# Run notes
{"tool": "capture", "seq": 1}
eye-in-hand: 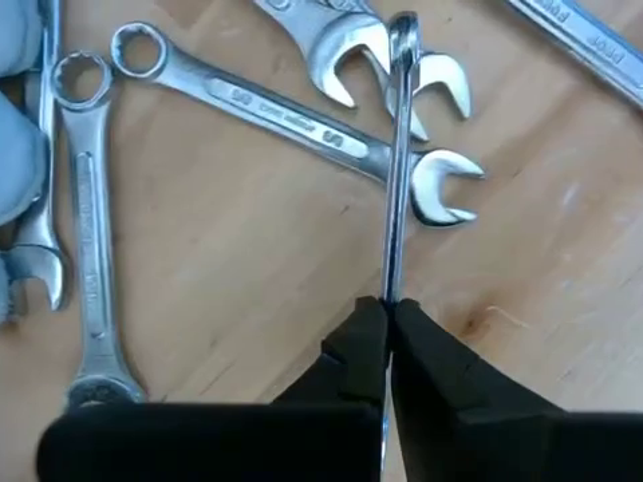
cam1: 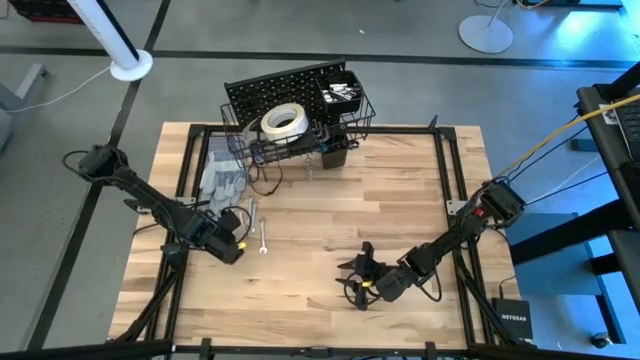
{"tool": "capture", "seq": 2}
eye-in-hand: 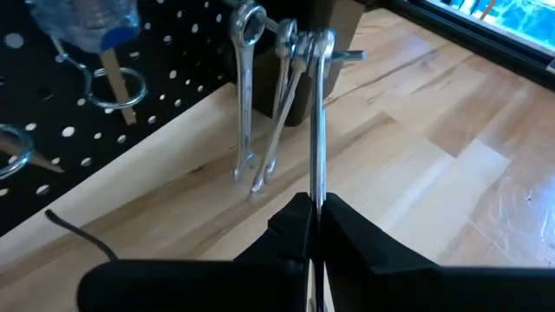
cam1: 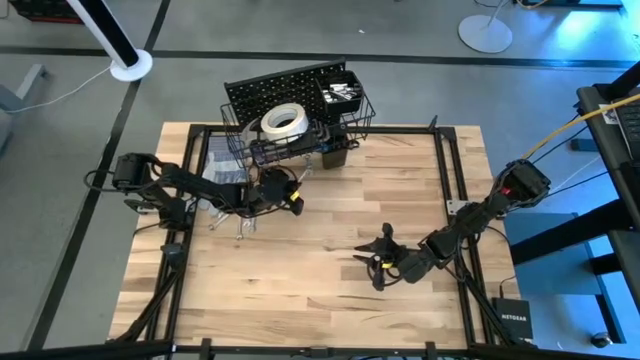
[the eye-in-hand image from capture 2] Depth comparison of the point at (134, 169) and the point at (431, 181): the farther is the point at (431, 181).
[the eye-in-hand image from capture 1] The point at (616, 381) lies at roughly 13 centimetres from the camera.
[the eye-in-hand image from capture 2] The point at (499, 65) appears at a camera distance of 45 centimetres.
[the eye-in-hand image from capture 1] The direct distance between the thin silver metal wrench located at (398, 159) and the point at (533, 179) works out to 4 centimetres.
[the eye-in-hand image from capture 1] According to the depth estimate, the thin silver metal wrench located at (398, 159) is 12 centimetres from the camera.
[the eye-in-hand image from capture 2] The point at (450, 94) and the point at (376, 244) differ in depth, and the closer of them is the point at (376, 244).
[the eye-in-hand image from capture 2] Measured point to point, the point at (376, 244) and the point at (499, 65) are 53 centimetres apart.
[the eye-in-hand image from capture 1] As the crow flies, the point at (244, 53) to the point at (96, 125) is 5 centimetres.
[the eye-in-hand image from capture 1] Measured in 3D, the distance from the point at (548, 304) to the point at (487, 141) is 5 centimetres.
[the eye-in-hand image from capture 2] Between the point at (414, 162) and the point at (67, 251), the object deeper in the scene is the point at (414, 162).
